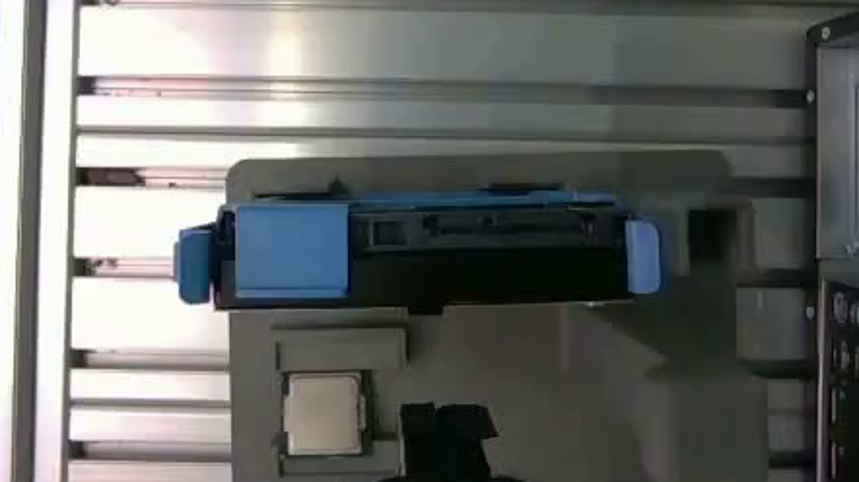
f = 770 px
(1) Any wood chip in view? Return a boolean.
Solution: False
(2) Where in the image do you see a grey fixture, and how far from the camera (in cm)?
Solution: (589, 352), 32.8 centimetres
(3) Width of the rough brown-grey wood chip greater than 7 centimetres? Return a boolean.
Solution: I'd need a view that shows the rough brown-grey wood chip, and this one doesn't.
